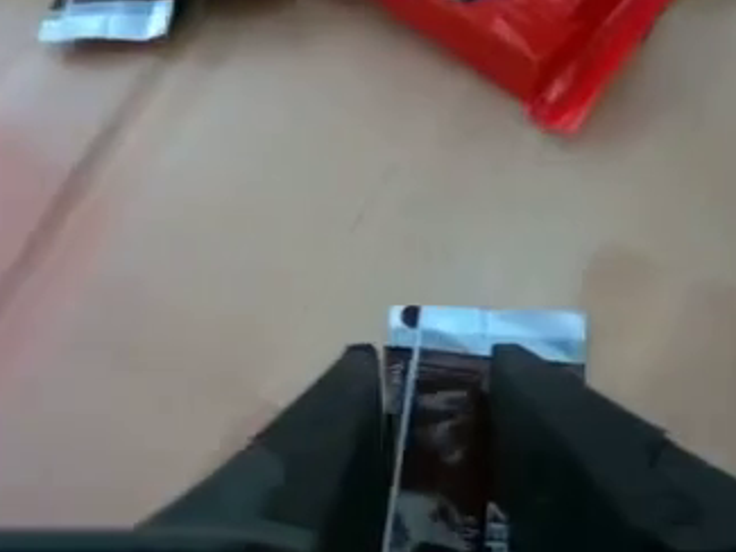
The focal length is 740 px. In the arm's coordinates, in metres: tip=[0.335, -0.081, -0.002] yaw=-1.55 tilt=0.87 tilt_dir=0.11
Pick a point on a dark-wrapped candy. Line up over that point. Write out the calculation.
Dark-wrapped candy: at (449, 444)
Where the gripper would land: (438, 376)
Gap right in the picture ≈ 0.002 m
Gap up in the picture ≈ -0.013 m
Picture right, in the arm's axes = (cos(yaw), sin(yaw)) = (cos(-1.55), sin(-1.55)) = (0.021, -1.000)
Picture up, in the arm's axes = (-sin(yaw), cos(yaw)) = (1.000, 0.021)
Move = gap right × picture right + gap up × picture up = 0.002 × (0.021, -1.000) + (-0.013) × (1.000, 0.021) = (-0.013, -0.002) m
Goal = tip + move = (0.335, -0.081) + (-0.013, -0.002) = (0.322, -0.083) m
Length of the move = √((-0.013)² + (-0.002)²) = 0.013 m
Lined up before the move (within 0.02 m)? 0.013 < 0.02, so yes
